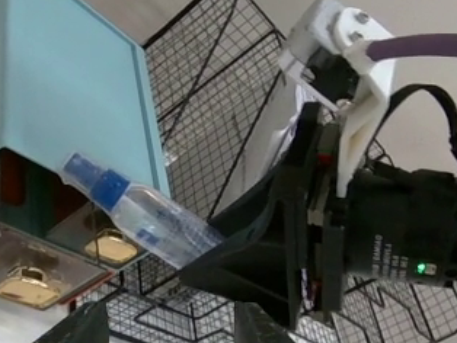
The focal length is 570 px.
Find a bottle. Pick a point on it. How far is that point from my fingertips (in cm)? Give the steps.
Where the fingertips would meet: pixel (166, 313), depth: about 14.9 cm
Bottle: pixel (147, 217), depth: about 33.5 cm
Ahead = object depth - fingertip depth = 33.5 - 14.9 = 18.6 cm
Right of the fingertips: about -1.8 cm
Down from the fingertips: about -3.6 cm
Distance = sqrt(ahead^2 + right^2 + down^2) = sqrt(18.6^2 + (-1.8)^2 + (-3.6)^2) = 19.0 cm
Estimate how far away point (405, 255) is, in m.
0.271
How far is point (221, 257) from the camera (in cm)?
31.6
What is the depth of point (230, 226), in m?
0.352
